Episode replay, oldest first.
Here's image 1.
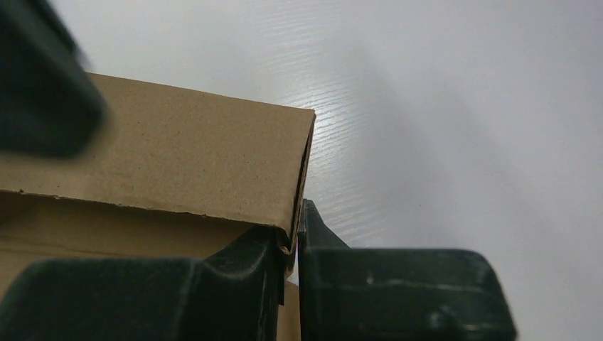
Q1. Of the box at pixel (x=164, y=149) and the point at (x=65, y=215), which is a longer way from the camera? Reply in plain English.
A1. The point at (x=65, y=215), by depth.

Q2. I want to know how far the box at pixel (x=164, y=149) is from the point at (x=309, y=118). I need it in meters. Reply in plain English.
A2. Looks like 0.050 metres.

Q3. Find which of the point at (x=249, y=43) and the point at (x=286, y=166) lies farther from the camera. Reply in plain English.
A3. It would be the point at (x=249, y=43).

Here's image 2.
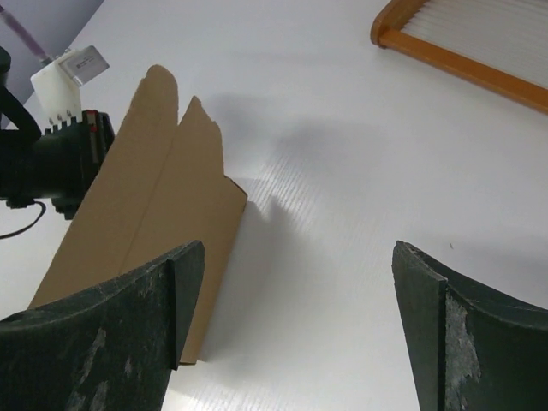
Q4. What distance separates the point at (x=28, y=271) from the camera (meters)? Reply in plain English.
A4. I'd estimate 0.503 metres.

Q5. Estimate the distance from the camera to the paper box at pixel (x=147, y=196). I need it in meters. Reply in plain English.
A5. It's roughly 0.274 metres from the lens.

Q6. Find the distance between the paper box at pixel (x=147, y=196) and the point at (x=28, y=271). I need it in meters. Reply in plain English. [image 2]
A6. 0.330 metres

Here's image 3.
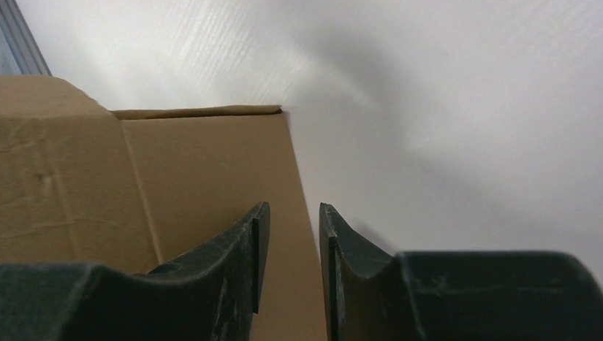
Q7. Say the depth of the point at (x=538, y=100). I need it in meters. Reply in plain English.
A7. The depth is 0.115 metres.

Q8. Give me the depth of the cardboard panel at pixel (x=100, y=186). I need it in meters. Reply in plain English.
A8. Estimated at 0.113 metres.

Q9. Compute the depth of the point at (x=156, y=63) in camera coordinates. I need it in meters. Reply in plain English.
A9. Maybe 0.259 metres.

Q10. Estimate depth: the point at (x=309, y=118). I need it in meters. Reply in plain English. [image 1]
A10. 0.112 metres, roughly.

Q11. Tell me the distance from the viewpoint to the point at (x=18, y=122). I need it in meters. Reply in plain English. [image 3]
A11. I'd estimate 0.101 metres.

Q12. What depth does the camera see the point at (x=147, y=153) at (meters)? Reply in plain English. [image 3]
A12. The point at (x=147, y=153) sits about 0.126 metres away.

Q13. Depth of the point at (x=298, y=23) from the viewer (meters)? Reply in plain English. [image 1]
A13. Depth: 0.249 metres.

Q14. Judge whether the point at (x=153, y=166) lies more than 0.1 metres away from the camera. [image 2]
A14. Yes

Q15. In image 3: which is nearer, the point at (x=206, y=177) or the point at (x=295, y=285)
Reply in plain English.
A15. Looks like the point at (x=206, y=177).

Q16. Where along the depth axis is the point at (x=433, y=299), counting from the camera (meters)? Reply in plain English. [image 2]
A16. 0.095 metres or so.

